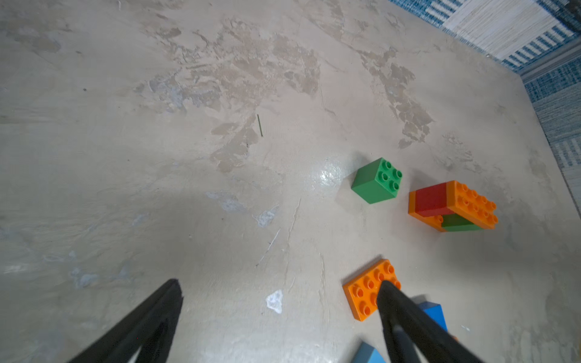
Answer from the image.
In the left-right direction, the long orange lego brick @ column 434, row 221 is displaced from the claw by 20.5 centimeters to the right.
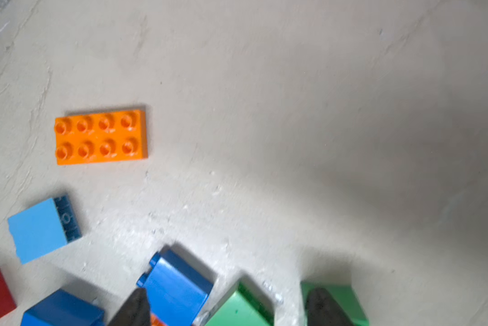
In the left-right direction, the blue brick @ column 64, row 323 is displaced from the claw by 10.5 centimeters to the left.
